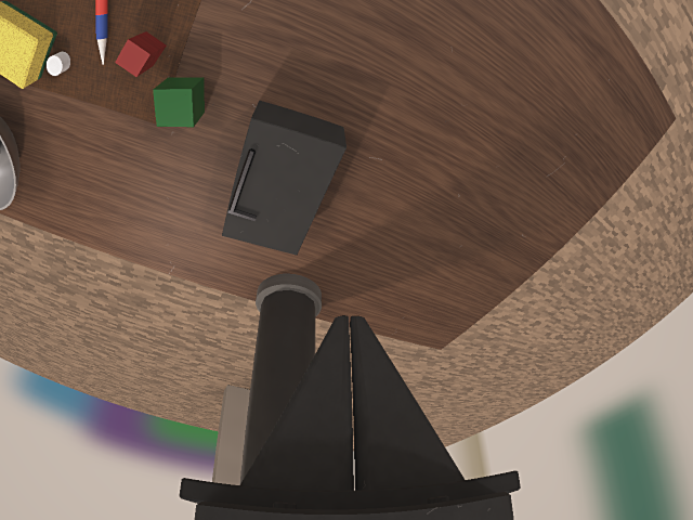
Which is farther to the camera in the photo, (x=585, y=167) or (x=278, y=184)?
(x=585, y=167)

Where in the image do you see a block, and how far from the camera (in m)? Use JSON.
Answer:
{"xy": [179, 102], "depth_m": 0.240}

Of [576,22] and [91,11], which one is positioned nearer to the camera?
[91,11]

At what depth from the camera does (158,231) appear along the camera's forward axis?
0.380 metres

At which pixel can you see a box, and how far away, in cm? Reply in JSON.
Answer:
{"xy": [284, 177], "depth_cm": 29.2}

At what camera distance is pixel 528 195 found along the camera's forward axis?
14.65 inches

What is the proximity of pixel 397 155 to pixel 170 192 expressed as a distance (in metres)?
0.245

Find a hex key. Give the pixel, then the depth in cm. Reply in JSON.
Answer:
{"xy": [240, 186], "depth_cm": 29.0}

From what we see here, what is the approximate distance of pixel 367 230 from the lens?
0.400 meters

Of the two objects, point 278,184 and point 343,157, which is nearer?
point 278,184

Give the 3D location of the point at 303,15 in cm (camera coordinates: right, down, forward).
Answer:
(-3.0, -19.6, 23.1)

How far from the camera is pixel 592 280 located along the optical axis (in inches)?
80.94

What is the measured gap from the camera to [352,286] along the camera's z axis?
47.0cm

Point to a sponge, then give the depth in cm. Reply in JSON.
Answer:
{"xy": [13, 42], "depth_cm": 16.2}

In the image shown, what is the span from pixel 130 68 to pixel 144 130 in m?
0.084

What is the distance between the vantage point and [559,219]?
1.313 ft

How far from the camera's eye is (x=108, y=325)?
216.4 cm

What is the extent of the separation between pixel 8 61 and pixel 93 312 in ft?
8.135

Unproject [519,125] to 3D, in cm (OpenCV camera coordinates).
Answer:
(17.8, -13.5, 30.8)

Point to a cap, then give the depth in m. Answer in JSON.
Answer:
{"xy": [57, 63], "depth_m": 0.204}

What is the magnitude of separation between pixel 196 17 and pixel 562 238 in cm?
50.0

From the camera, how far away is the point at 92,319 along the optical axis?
2.104 metres
